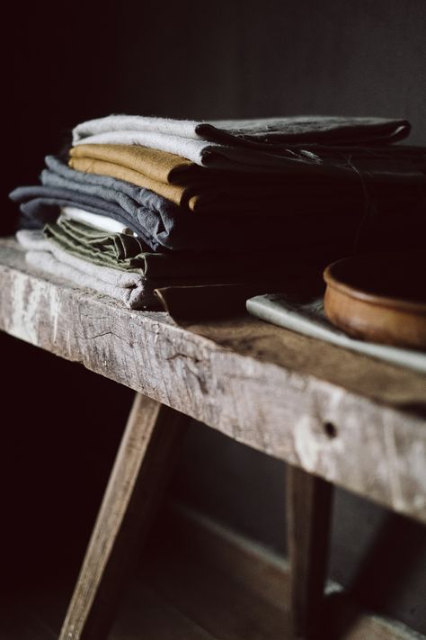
Query: What's the camera depth reading for the mustard yellow folded cloth at column 136, row 167? (Unit: centimetres)
Result: 111.1
Query: Distance of the white linen cloth at column 84, row 271 relative to the grey folded linen at column 177, row 219? (Unit: centimetres)
Result: 16.4
Query: From the camera, how far is the white linen cloth at column 84, row 271? (Unit: centimetres)
Result: 117.0
Query: Measured from the camera, is the spot at pixel column 353, row 204 farther than the spot at pixel column 329, row 40?
Result: No
Query: Which is the closer of the two, the spot at pixel column 403, row 290 or the spot at pixel column 304, row 22?
Result: spot at pixel column 403, row 290
Query: Judging from the image, how far is the olive green cloth at column 175, row 262 from the mustard yellow folded cloth at column 136, row 167? (Unit: centimetres)
Result: 11.3
